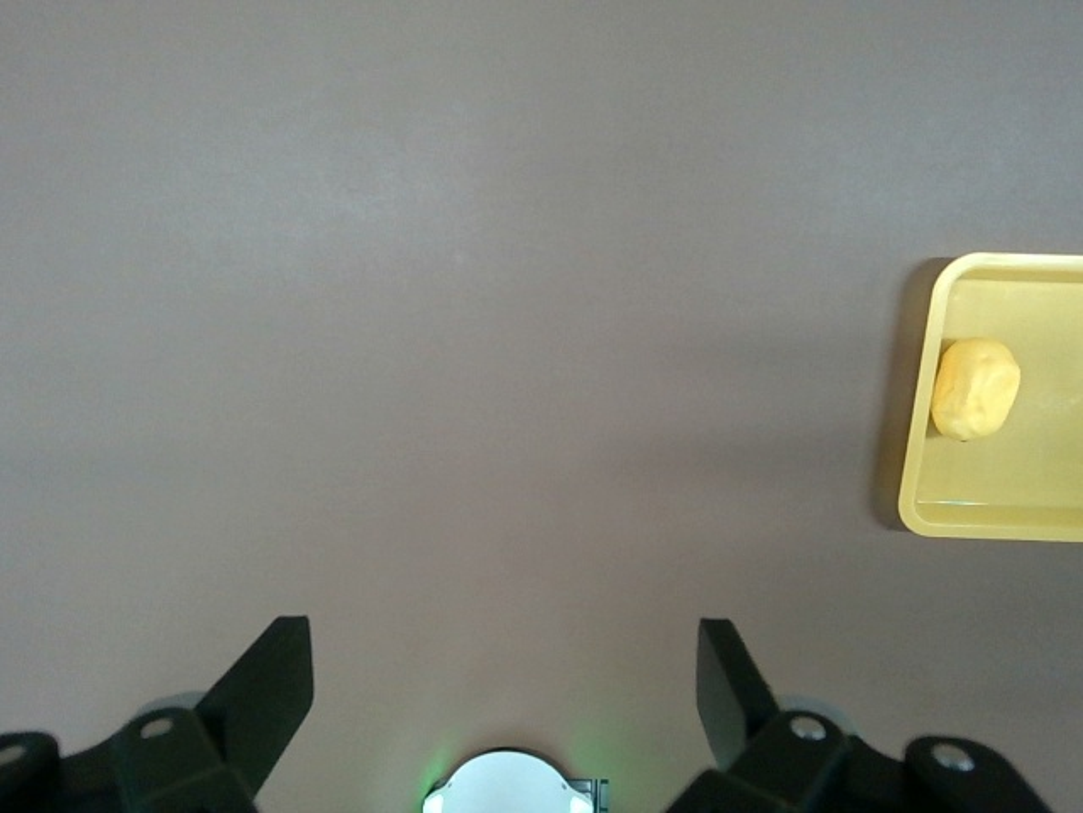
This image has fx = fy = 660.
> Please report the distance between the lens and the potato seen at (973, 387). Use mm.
550 mm
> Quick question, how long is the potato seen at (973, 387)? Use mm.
89 mm
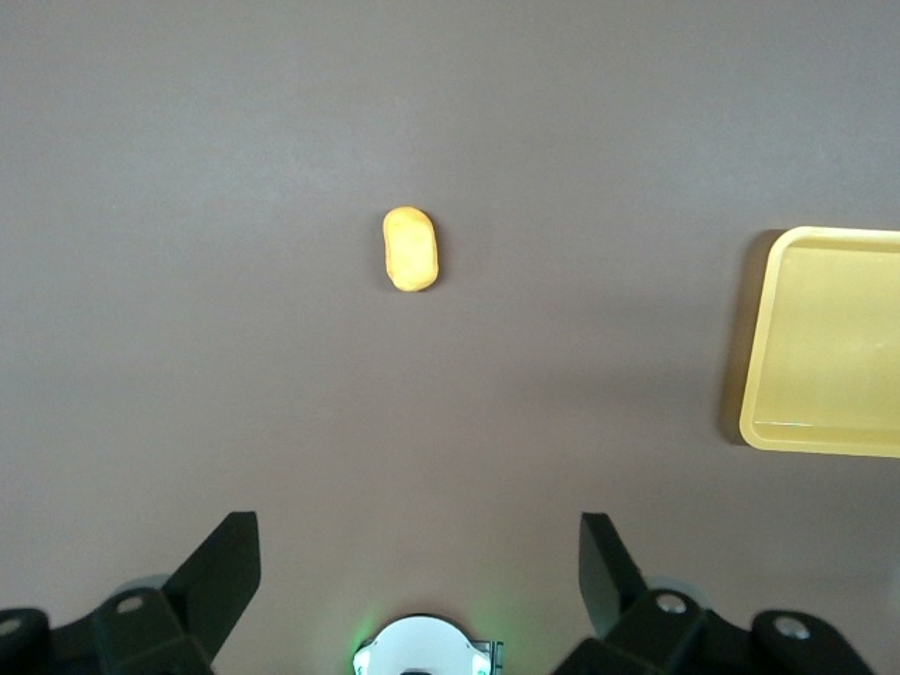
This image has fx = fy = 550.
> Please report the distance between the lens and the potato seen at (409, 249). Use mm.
569 mm
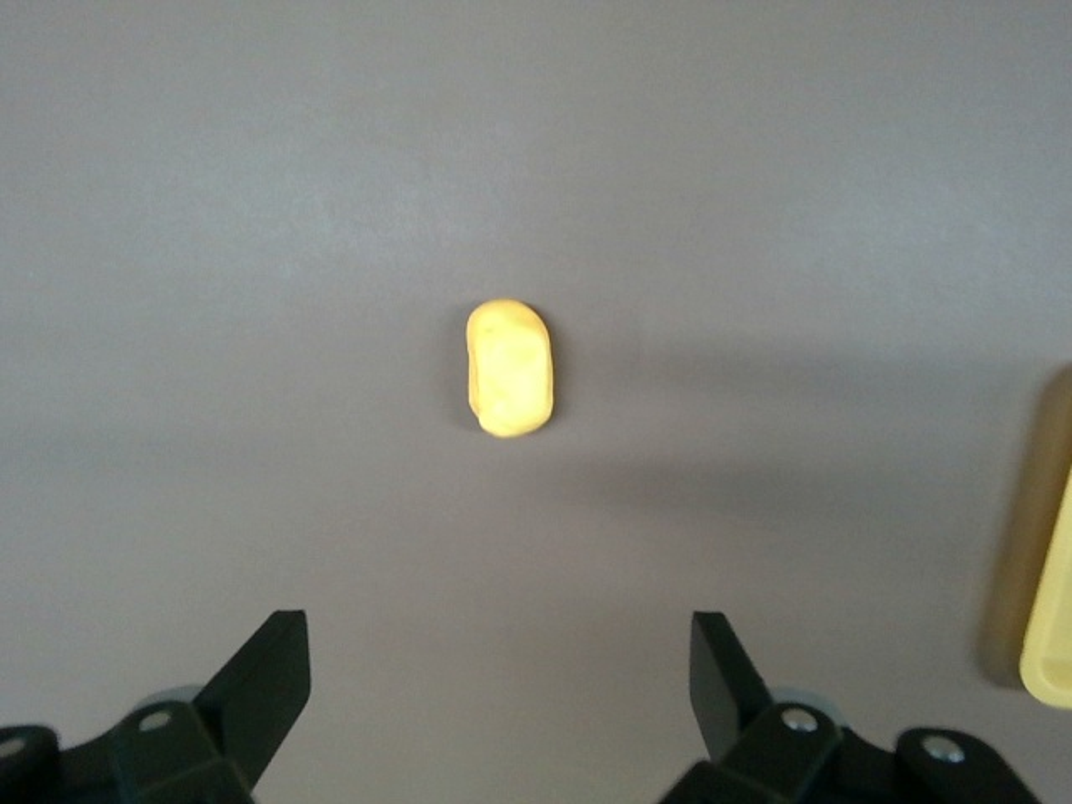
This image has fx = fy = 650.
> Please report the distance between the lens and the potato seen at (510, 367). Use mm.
395 mm
